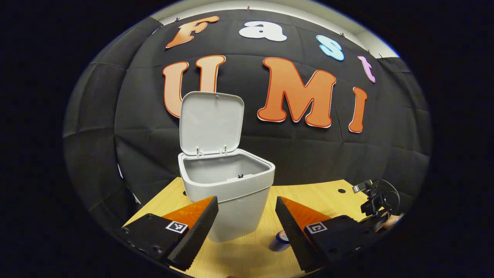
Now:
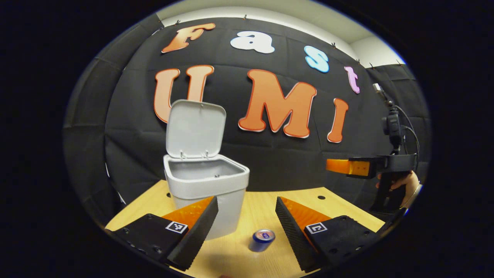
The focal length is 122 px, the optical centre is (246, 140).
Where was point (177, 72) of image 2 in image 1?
[186, 64]
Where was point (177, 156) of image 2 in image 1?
[193, 153]
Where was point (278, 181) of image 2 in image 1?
[299, 175]
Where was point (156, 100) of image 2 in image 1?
[165, 96]
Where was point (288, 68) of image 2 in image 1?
[304, 56]
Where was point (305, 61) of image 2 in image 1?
[320, 49]
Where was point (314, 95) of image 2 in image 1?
[334, 84]
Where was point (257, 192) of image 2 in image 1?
[278, 186]
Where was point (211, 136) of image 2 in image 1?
[229, 129]
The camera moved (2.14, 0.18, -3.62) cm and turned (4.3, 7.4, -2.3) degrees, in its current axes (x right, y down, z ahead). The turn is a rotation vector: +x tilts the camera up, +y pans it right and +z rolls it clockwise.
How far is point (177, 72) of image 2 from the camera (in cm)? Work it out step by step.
In image 1: (186, 64)
Lens distortion: too large to triangulate
Depth ≈ 43.6 cm
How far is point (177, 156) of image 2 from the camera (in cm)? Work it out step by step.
In image 1: (193, 153)
Lens distortion: too large to triangulate
Depth ≈ 35.4 cm
